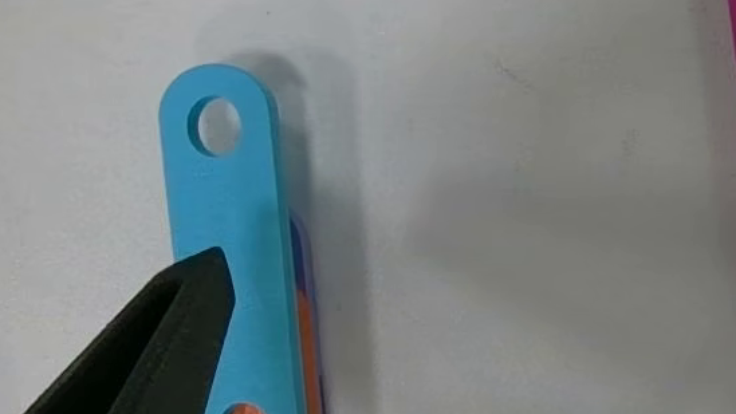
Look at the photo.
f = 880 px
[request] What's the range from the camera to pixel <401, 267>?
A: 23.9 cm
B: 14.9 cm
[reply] B
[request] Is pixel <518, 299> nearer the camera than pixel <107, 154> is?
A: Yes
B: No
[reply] A
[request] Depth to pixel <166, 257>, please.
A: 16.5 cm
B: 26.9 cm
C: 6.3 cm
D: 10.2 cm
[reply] A
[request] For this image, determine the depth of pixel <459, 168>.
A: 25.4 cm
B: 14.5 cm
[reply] B
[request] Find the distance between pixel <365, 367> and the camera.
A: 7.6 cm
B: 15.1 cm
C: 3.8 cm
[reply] B
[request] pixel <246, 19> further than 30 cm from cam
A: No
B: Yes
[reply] A
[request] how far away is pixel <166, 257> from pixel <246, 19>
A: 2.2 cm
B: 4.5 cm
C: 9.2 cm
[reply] B
